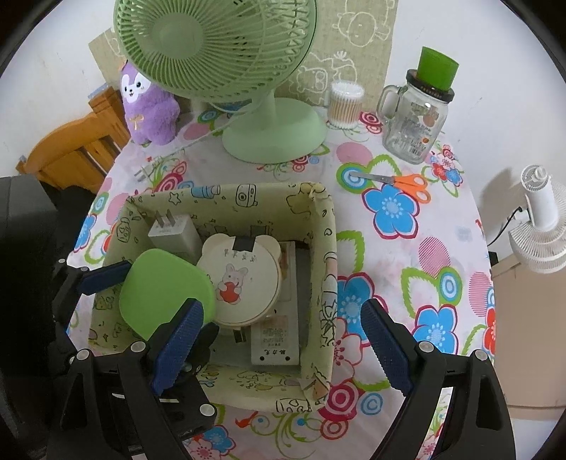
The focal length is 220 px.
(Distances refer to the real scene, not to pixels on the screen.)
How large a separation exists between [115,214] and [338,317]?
0.375m

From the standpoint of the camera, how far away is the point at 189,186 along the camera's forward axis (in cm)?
29.7

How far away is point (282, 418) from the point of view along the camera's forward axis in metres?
0.170

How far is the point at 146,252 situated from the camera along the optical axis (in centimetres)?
15.9

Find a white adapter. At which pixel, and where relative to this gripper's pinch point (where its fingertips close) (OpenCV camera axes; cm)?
(178, 238), offset (-9.1, -3.9, 4.6)

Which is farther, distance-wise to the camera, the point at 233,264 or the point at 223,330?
the point at 223,330

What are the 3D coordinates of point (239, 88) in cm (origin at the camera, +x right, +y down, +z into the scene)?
(-4.2, -15.5, 17.8)

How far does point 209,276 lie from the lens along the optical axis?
0.555 ft

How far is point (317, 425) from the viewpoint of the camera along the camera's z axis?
16.3 cm

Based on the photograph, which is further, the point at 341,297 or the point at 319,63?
the point at 319,63

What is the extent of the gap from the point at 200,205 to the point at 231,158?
0.169 metres

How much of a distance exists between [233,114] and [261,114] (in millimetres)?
89

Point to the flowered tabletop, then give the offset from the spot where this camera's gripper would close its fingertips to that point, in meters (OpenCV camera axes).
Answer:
(442, 255), offset (0.208, -0.019, 0.097)

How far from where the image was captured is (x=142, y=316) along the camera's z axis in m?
0.140

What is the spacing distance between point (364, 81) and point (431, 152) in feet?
0.584

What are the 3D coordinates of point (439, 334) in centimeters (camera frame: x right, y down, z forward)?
(18.5, 10.8, 18.7)

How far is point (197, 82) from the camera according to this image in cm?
15.8

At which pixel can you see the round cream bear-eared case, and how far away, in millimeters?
[239,280], 165 millimeters

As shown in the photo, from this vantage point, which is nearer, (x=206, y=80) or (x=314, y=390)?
(x=314, y=390)

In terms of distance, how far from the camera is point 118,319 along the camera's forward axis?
152 millimetres
